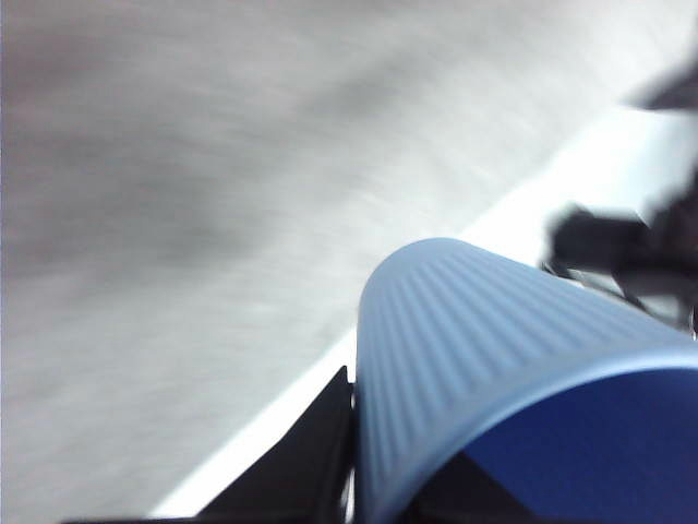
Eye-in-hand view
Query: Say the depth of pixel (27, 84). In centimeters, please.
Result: 16.5
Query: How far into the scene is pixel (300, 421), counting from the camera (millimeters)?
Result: 95
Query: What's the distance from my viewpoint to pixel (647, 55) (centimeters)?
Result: 53.6
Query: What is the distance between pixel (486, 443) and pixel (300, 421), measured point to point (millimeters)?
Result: 66
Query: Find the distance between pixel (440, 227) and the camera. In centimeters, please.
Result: 33.6
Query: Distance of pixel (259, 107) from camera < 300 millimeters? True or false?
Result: true
